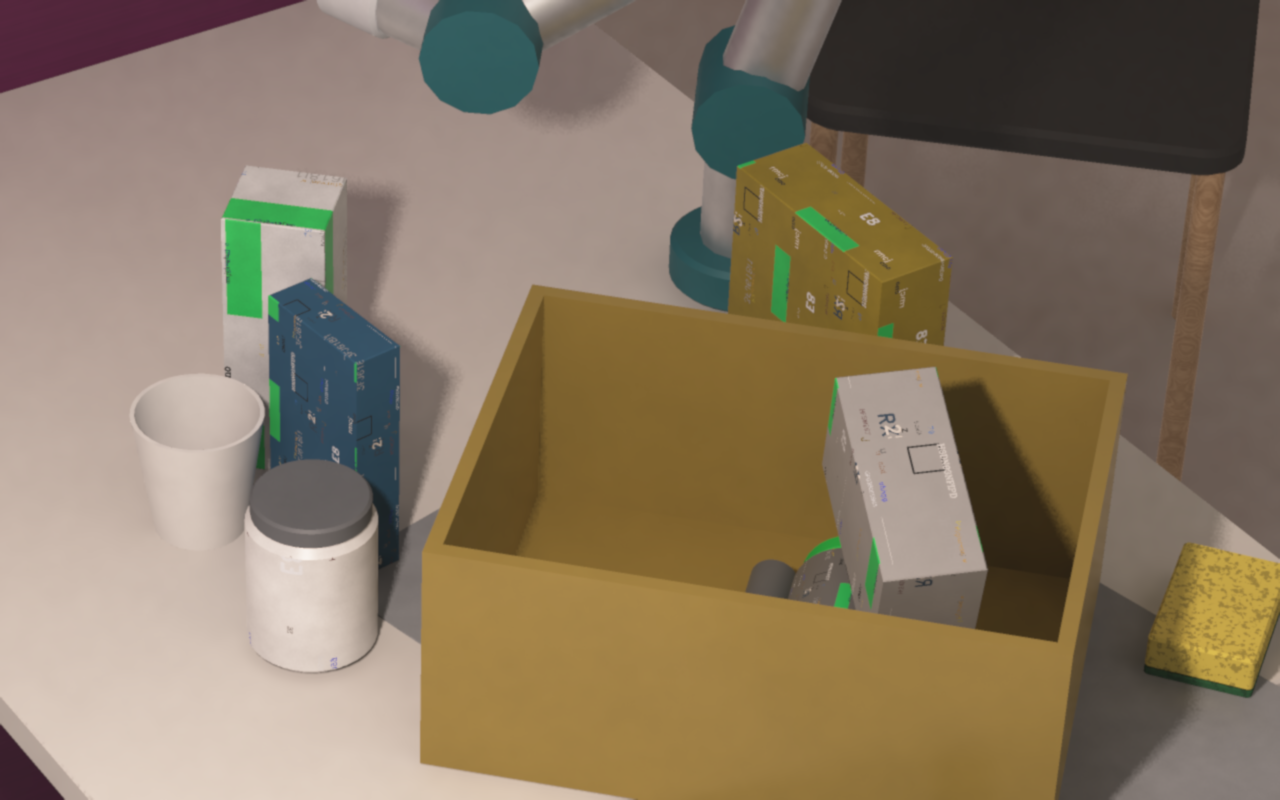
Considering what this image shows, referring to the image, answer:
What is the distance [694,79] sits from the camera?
494.4cm

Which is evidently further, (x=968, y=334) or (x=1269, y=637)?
(x=968, y=334)

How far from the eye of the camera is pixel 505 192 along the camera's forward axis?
124.61 inches

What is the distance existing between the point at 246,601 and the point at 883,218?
501 millimetres

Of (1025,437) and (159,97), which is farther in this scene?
(159,97)

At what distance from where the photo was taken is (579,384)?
2.787 m

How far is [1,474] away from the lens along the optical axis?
2851 millimetres

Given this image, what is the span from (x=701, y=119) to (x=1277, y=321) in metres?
1.754

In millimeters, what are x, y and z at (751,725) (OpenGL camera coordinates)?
(69, -201, -2547)

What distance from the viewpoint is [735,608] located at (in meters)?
2.497

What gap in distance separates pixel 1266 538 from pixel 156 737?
6.176 feet

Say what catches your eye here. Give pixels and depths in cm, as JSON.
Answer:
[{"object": "cup", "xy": [198, 456], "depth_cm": 272.9}, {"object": "sponge", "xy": [1215, 620], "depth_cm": 272.0}]

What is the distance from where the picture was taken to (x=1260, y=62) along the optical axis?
502.9 centimetres

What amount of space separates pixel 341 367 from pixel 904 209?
211.8 cm

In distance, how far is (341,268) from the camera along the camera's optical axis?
9.255ft

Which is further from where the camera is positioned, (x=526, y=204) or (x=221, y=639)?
(x=526, y=204)

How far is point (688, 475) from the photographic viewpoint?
9.227 ft

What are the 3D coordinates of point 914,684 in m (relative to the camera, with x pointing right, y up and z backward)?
(0.166, -0.172, -2.502)
